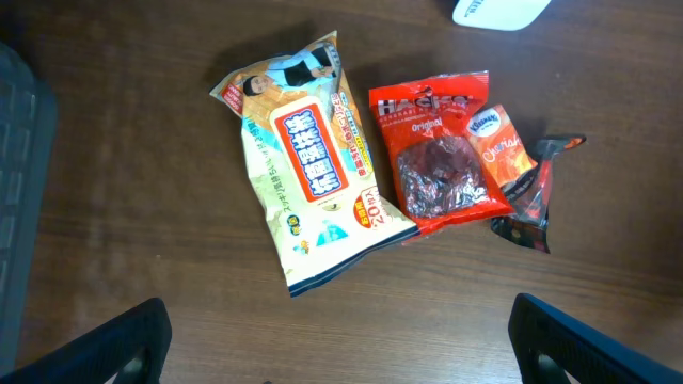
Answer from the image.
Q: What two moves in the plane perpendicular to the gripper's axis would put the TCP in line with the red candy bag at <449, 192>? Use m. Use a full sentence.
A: In the end effector's frame, pointing the fingers straight at the red candy bag at <449, 192> calls for a shift of 0.102 metres right and 0.071 metres down.
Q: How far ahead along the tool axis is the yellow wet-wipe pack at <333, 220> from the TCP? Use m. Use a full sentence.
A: The forward offset of the yellow wet-wipe pack at <333, 220> from the gripper's fingertips along the gripper's axis is 0.213 metres.
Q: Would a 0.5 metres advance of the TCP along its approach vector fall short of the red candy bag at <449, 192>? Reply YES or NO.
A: NO
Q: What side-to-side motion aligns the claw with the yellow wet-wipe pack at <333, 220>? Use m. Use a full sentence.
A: Relative to the jaws, the side-to-side position of the yellow wet-wipe pack at <333, 220> is 0.008 metres left.
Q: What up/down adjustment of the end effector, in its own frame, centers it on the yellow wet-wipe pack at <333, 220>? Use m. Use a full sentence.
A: The gripper's vertical error to the yellow wet-wipe pack at <333, 220>, expressed in its own frame, is 0.096 metres down.
